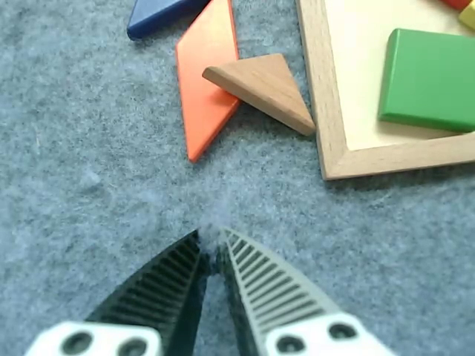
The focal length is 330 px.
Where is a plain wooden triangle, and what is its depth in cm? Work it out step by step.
Location: (260, 85)
Endpoints: (255, 108), (283, 57)
Size in pixels = sqrt((283 - 255)**2 + (108 - 57)**2) = 58 px
Physical size ~ 2.3 cm
Depth = focal length * physical size / size in pixels = 330 * 2.3 / 58 = 13.1 cm
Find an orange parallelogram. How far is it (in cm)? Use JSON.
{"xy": [206, 84], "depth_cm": 13.0}
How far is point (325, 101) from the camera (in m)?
0.127
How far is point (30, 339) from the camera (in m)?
0.134
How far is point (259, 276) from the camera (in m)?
0.096
